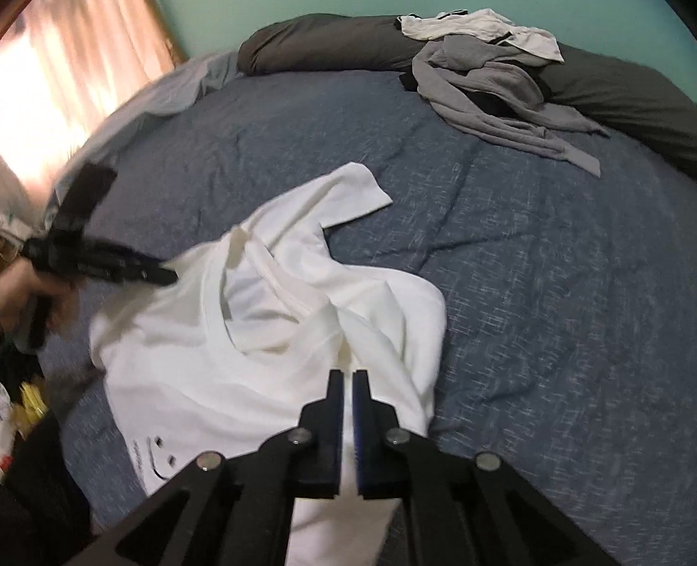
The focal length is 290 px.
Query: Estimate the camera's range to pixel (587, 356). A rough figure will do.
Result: 0.19 m.
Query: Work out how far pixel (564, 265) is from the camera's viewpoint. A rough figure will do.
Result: 0.25 m.
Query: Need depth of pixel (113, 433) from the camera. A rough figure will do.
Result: 0.20 m.
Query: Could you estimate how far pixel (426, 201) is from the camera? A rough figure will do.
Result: 0.32 m.
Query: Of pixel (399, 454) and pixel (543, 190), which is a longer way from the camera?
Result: Pixel (543, 190).
